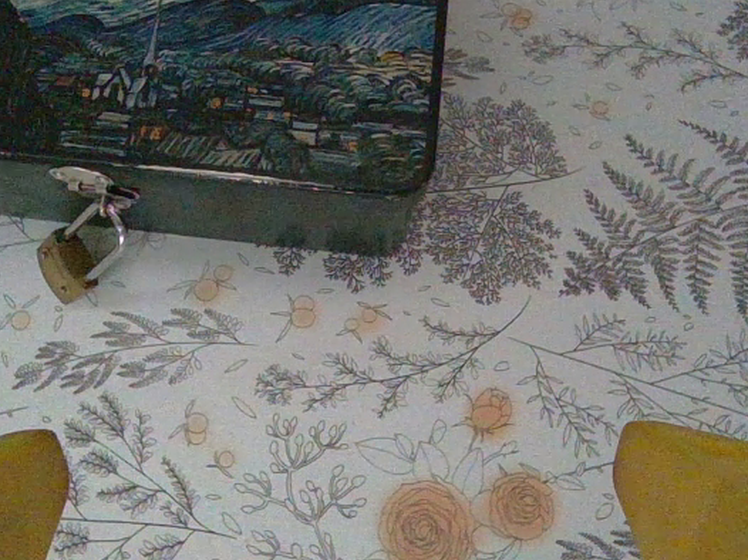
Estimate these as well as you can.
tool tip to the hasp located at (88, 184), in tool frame 0.089 m to the left, 0.007 m up and 0.122 m forward, gripper frame.
